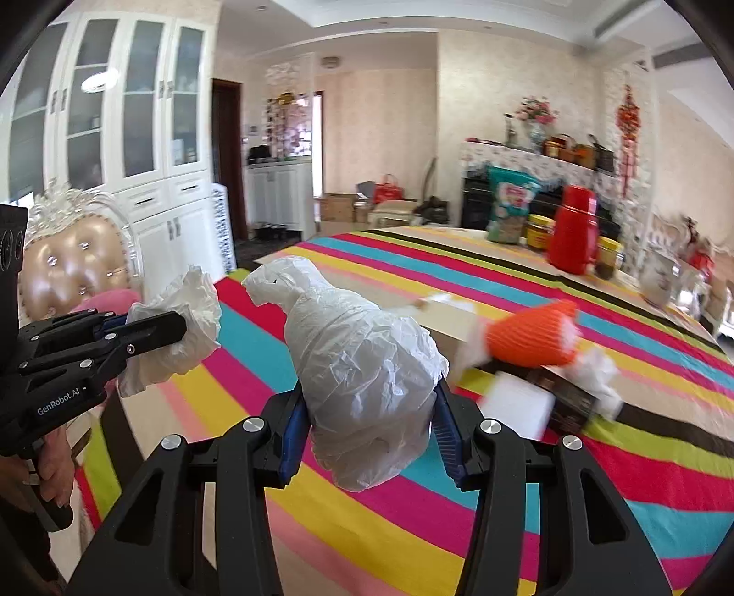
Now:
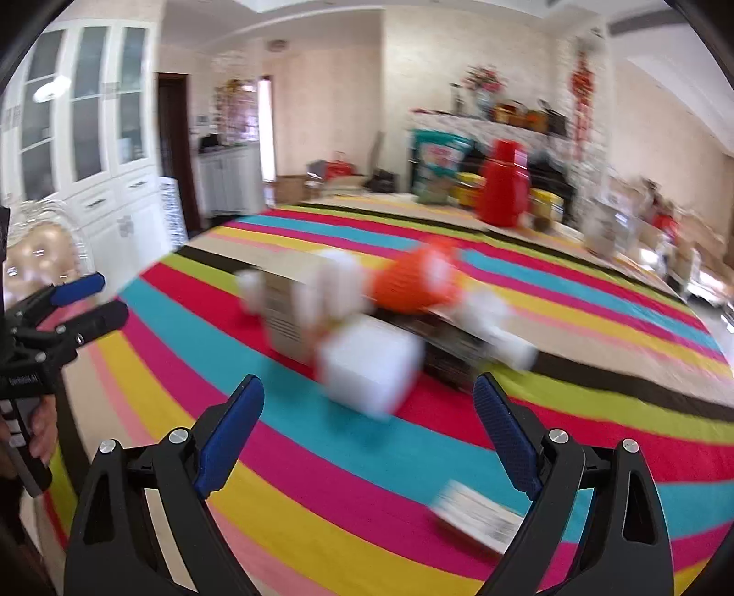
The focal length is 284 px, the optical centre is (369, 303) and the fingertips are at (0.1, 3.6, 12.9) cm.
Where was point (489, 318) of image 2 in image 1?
[601, 377]
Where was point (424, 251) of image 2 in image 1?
[556, 314]
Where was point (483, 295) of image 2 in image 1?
[598, 356]
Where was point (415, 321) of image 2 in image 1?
[533, 374]
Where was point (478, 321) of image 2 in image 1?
[596, 381]
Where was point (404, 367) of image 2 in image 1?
[542, 422]
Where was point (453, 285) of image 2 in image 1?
[575, 346]
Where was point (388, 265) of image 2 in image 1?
[501, 316]
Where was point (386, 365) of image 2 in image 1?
[533, 421]
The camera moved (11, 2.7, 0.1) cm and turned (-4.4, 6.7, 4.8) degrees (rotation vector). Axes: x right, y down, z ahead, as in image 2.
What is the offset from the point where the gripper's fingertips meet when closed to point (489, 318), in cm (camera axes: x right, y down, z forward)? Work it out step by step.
In image 1: (601, 377)
Lens distortion: too large to triangulate
Depth by eye ~ 24.2 cm
Right of the camera ~ 10.9 cm
Down from the camera ~ 1.4 cm
From the fingertips = (right, down, depth) - fingertips = (10.9, 1.4, 24.2) - (0.1, 3.6, 12.9) = (10.8, -2.2, 11.3) cm
Between the fingers? no
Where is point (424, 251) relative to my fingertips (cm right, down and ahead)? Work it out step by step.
In image 1: (556, 314)
Lens distortion: too large to triangulate
Depth by eye ~ 26.9 cm
Right of the camera = (x - centre x) * depth / focal length = (424 - 369) * 26.9 / 284 = 5.2 cm
Down from the camera = (y - centre y) * depth / focal length = (251 - 303) * 26.9 / 284 = -4.9 cm
From the fingertips = (right, down, depth) - fingertips = (5.2, -4.9, 26.9) - (0.1, 3.6, 12.9) = (5.1, -8.5, 14.0) cm
Between the fingers? no
